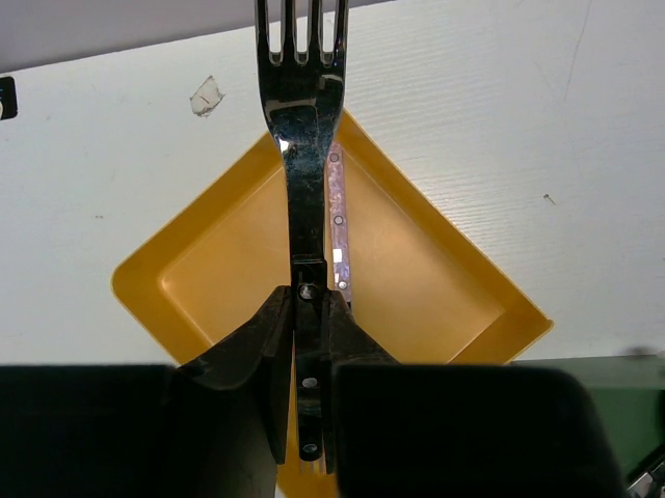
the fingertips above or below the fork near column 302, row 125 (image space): below
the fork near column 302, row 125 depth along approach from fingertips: 2.3 cm
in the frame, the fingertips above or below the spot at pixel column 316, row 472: above
